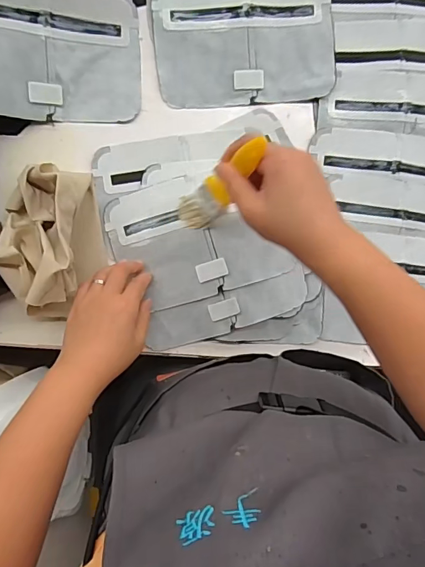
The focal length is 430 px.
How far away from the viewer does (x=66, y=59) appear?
1.490 ft

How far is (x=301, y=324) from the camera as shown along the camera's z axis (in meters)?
0.499

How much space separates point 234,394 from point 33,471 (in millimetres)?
172

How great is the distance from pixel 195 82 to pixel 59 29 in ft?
0.476

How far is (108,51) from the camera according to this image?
0.466 metres

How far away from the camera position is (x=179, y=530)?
182 mm

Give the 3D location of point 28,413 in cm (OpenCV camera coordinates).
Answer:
(-15.1, 10.6, 34.7)

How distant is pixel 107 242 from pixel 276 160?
22.6cm

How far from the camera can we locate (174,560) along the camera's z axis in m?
0.170

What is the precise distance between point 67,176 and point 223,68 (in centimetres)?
20.8

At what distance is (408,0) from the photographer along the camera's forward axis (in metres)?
0.501

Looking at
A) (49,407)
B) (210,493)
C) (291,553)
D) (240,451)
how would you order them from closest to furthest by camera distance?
(291,553) → (210,493) → (240,451) → (49,407)

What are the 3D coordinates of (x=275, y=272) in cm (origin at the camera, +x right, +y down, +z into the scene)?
(6.9, -1.1, 47.5)

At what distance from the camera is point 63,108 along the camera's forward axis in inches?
18.23

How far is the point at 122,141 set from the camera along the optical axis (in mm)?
473

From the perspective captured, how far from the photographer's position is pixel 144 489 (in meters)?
0.235

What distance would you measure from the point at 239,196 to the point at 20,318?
0.973 ft

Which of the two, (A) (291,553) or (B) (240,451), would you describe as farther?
(B) (240,451)

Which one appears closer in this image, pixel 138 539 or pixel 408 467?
pixel 138 539

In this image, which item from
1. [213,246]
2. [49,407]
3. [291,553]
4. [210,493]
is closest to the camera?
[291,553]

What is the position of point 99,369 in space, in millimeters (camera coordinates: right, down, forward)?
(-101, 78, 382)

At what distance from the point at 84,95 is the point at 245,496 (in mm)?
429

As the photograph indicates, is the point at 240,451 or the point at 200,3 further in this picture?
the point at 200,3
